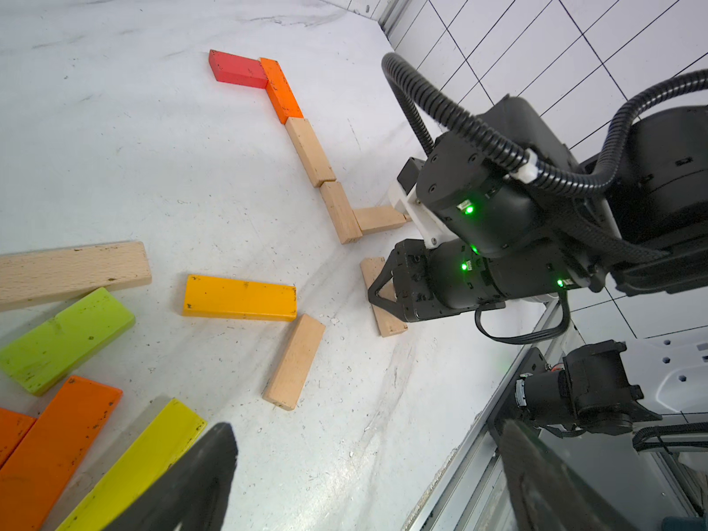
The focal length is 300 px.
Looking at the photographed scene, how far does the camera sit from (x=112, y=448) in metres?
0.188

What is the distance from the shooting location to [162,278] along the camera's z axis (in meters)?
0.240

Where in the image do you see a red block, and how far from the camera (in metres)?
(237,68), 0.357 metres

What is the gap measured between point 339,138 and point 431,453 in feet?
1.288

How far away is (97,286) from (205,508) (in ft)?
0.618

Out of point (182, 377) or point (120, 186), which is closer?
point (182, 377)

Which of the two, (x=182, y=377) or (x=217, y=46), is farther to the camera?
(x=217, y=46)

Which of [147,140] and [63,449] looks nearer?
[63,449]

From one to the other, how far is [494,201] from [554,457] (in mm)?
105

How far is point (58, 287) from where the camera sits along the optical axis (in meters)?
0.195

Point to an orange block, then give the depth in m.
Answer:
(282, 89), 0.387 m

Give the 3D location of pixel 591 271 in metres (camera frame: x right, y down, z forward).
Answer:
(0.140, 0.004, 0.172)

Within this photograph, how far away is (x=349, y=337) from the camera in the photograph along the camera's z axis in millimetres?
313

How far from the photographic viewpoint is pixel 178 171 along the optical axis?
282mm

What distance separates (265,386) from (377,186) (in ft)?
0.985

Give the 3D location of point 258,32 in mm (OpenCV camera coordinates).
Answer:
(-134, -307, 426)

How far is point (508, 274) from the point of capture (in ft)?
0.628

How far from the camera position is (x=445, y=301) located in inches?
9.91

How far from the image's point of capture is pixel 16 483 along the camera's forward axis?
6.12 inches
